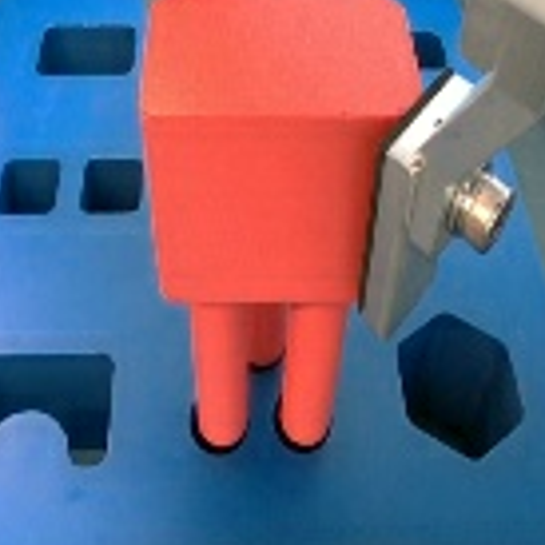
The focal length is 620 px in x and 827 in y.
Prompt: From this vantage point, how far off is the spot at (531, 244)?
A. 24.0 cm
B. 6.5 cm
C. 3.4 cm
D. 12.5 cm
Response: A.

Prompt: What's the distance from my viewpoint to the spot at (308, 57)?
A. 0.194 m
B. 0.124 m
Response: B.

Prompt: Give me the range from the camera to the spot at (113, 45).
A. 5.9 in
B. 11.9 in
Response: B.

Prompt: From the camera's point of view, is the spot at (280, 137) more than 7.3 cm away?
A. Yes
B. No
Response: A.

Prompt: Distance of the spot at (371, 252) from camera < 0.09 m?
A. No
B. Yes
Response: A.

